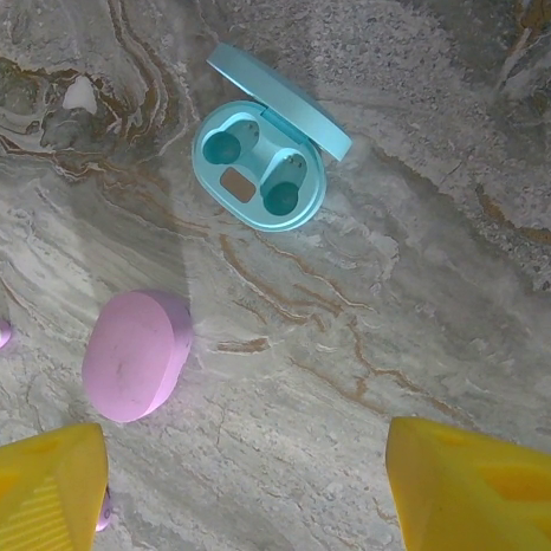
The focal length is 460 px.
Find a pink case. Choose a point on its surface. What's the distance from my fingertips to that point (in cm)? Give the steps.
Where the fingertips would meet: pixel (246, 442), depth ≈ 9.3 cm
Pink case: pixel (141, 338), depth ≈ 19.3 cm
Ahead = object depth - fingertip depth = 19.3 - 9.3 = 10.0 cm
Right of the fingertips ≈ -4.3 cm
Down from the fingertips ≈ -0.6 cm
Straight-line distance = sqrt(ahead^2 + right^2 + down^2) = sqrt(10.0^2 + (-4.3)^2 + (-0.6)^2) = 10.9 cm
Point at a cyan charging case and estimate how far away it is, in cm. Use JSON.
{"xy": [257, 157], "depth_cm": 18.2}
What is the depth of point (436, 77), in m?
0.174
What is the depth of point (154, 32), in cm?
21.6
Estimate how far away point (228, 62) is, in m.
0.148
